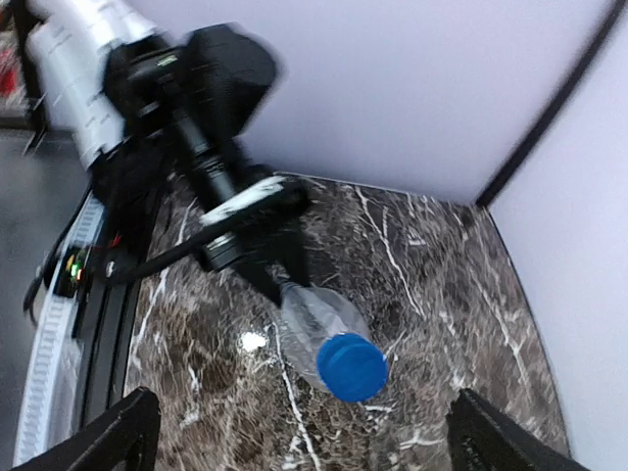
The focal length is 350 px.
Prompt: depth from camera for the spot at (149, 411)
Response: Around 8.7 centimetres.

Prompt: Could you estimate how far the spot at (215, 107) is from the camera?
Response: That's 21.0 centimetres.

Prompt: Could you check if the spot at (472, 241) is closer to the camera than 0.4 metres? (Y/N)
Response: N

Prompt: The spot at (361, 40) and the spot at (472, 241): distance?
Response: Around 45.0 centimetres.

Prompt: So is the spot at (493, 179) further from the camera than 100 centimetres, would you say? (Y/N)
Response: N

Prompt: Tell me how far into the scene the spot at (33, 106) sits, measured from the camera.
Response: Around 47.4 centimetres.

